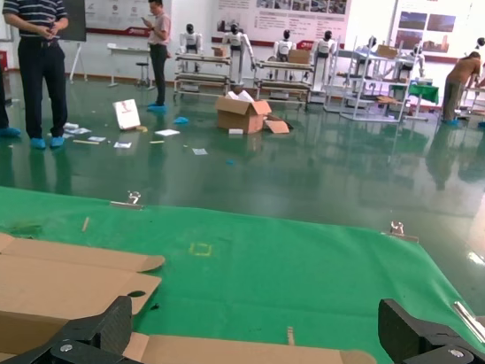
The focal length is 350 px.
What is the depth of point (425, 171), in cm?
334.2
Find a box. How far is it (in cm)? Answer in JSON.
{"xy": [235, 113], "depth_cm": 438.4}
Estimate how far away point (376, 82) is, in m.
5.27
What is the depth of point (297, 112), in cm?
563.3
